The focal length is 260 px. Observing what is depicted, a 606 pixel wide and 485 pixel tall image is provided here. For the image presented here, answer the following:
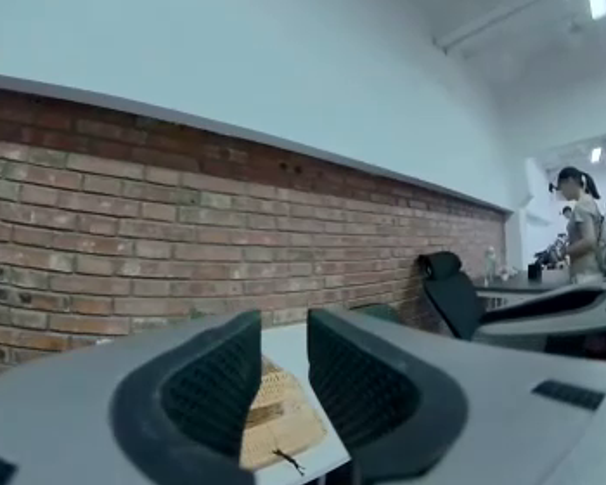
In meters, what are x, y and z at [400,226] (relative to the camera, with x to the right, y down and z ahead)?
(0.548, -0.081, 1.440)

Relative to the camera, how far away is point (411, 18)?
4.999 feet

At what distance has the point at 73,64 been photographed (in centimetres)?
42.8

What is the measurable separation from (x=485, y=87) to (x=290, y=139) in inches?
130.76

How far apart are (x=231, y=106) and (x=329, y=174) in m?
0.553

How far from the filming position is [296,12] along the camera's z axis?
85.5cm

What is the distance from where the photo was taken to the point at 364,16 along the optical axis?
114.8 centimetres

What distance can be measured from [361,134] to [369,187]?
31.1cm

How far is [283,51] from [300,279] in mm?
891

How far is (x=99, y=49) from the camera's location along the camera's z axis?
460 millimetres

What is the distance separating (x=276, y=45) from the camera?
79.6 centimetres

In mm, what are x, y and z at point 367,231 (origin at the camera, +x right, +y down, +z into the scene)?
(316, -50, 1271)

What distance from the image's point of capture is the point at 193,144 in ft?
2.539

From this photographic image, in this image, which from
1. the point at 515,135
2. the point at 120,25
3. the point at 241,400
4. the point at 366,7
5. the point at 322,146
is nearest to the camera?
the point at 241,400

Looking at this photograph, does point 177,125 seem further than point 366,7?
No

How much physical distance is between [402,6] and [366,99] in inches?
51.33

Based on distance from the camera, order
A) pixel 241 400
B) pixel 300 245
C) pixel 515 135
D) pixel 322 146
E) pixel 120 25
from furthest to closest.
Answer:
pixel 515 135 > pixel 300 245 > pixel 322 146 > pixel 120 25 > pixel 241 400

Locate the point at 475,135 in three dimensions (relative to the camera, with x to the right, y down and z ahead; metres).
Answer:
(1.586, -0.892, 2.028)

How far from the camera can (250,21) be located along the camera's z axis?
2.383ft

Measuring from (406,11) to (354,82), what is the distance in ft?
4.175

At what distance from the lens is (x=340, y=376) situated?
0.314ft

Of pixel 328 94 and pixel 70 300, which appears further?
pixel 328 94

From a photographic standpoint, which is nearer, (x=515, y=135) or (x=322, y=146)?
(x=322, y=146)
